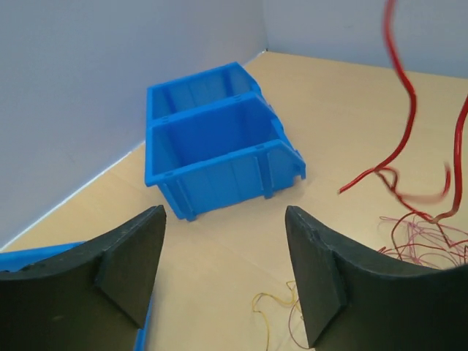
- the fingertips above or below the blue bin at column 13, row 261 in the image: above
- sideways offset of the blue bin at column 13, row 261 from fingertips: 27.4 cm left
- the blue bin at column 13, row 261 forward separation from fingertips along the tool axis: 6.4 cm
